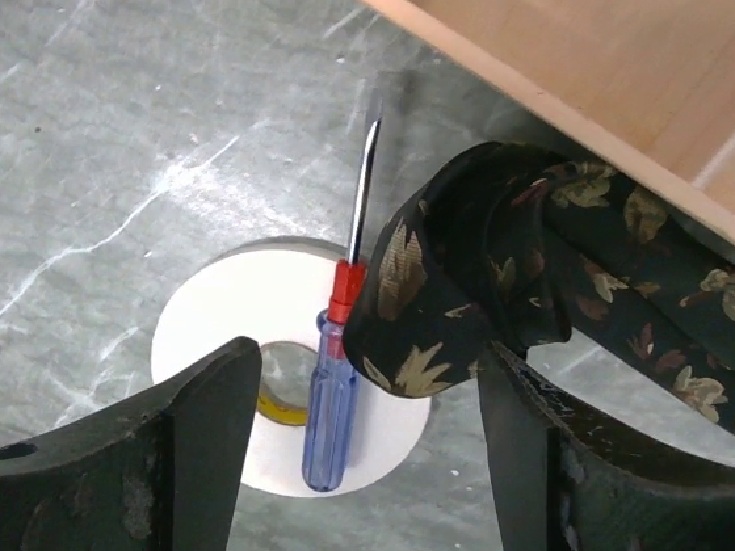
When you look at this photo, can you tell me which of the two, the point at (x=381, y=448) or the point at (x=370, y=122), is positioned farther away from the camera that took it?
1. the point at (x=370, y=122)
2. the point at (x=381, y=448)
2
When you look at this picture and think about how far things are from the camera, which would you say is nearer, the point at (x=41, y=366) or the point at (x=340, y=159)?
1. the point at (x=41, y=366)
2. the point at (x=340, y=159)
2
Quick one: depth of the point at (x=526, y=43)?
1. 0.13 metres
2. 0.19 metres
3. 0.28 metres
2
